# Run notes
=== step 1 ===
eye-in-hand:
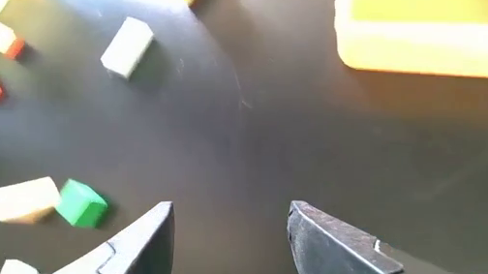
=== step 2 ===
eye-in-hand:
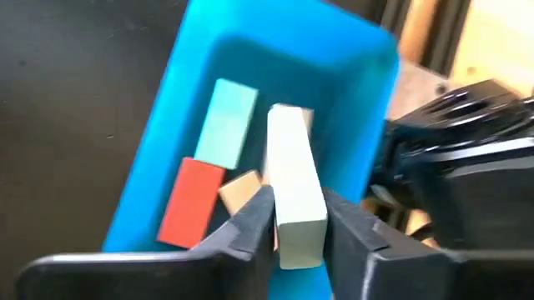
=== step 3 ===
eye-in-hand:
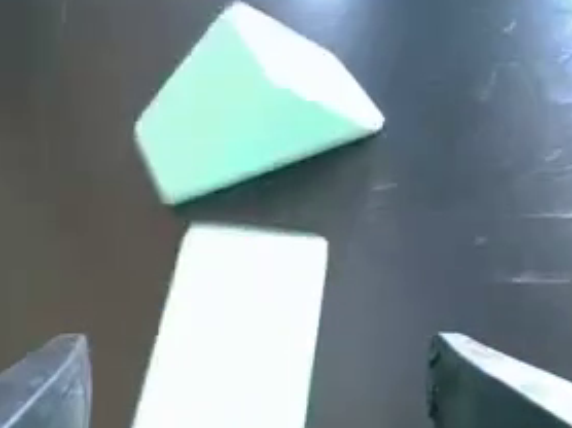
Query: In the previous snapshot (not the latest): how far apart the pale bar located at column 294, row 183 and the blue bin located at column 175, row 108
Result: 131 mm.
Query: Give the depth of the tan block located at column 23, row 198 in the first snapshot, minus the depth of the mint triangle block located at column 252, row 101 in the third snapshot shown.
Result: 177 mm.
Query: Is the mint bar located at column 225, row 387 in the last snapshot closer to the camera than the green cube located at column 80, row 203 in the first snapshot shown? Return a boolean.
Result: True
